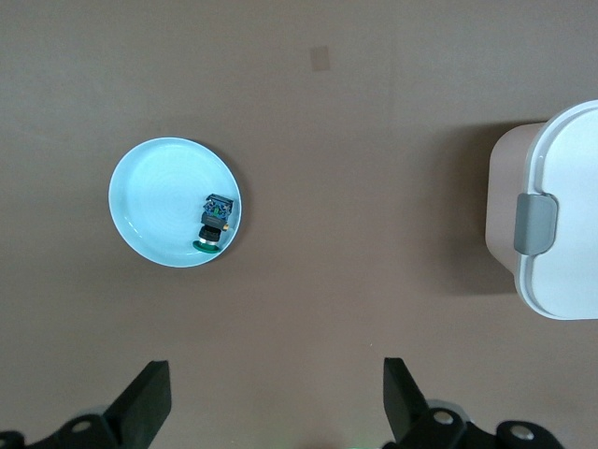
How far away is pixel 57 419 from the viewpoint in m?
0.618

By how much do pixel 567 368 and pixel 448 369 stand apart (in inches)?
7.79

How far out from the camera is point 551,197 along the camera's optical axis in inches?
14.43

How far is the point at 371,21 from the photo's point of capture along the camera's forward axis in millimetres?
458

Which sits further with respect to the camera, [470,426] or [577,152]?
[577,152]

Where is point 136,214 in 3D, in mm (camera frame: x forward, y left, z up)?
(522, 239, 20)

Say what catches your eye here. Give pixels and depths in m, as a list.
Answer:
- blue plate (149, 196): 0.516 m

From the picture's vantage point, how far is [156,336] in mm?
576

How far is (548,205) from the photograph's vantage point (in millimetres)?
365

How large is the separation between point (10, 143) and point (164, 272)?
27.4 cm

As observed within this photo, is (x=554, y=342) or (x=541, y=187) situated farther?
(x=554, y=342)

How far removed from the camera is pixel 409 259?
1.780 ft

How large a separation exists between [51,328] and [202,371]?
0.814 feet

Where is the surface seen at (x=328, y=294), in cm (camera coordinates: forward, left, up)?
(55.7, -4.1, -10.1)

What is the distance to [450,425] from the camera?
100 mm

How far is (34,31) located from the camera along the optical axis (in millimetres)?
461

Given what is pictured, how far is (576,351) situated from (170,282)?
65.8 centimetres

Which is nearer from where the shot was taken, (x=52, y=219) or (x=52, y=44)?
(x=52, y=44)
